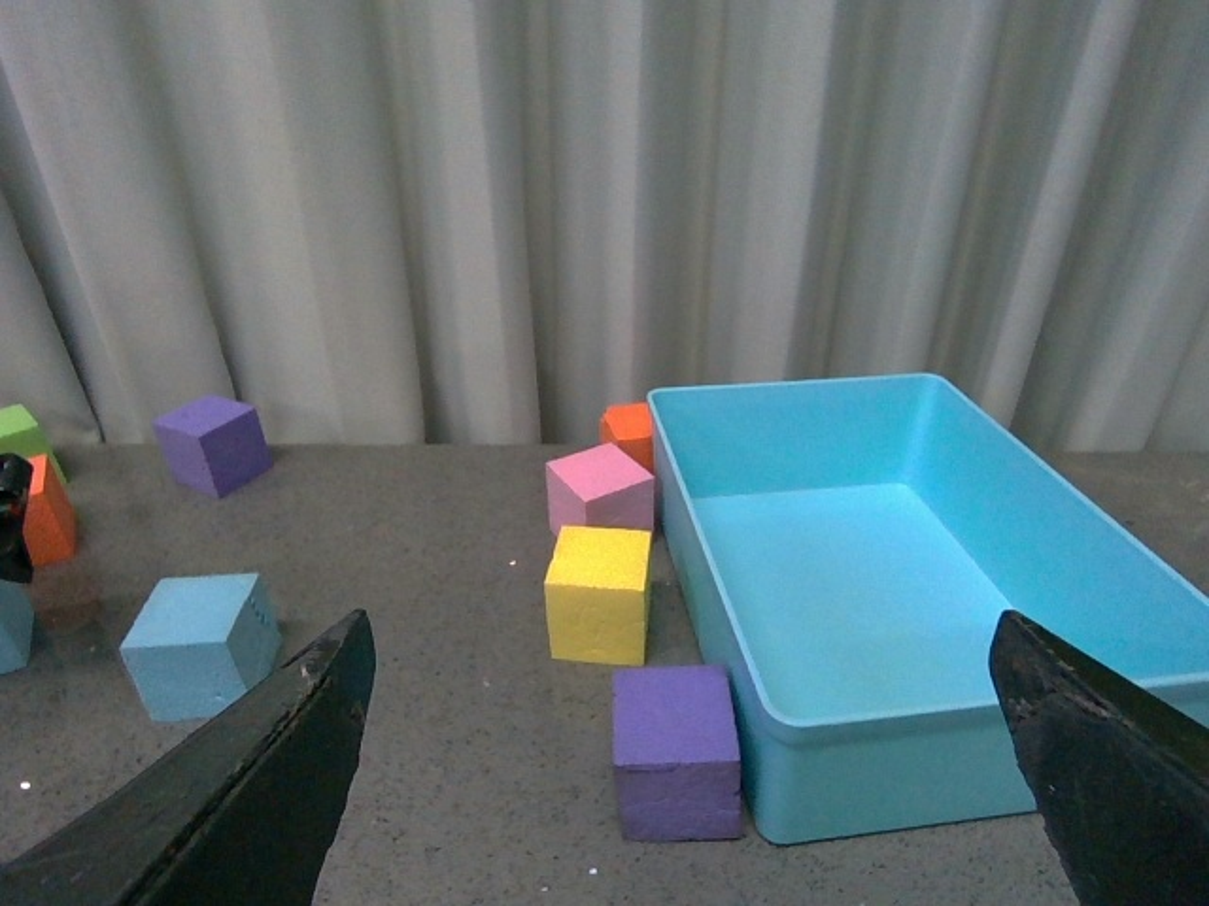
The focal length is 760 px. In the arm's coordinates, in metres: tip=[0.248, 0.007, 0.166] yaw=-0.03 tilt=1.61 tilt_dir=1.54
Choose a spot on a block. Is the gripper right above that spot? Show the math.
Block: pixel (673, 716)
Going straight down, the gripper lands: below the image
Gap right in the image ≈ 0.019 m
Gap up in the image ≈ 0.185 m
Image right, in the arm's axes = (cos(yaw), sin(yaw)) = (cos(-0.03), sin(-0.03)) = (1.000, -0.030)
Image up, in the arm's axes = (-sin(yaw), cos(yaw)) = (0.030, 1.000)
Move = gap right × image right + gap up × image up = 0.019 × (1.000, -0.030) + 0.185 × (0.030, 1.000) = (0.025, 0.184) m
Target = tip + move = (0.248, 0.007) + (0.025, 0.184) = (0.273, 0.191) m
Length of the move = √(0.025² + 0.184²) = 0.186 m
Lined up (within 0.02 m)? 0.186 ≥ 0.02, so no
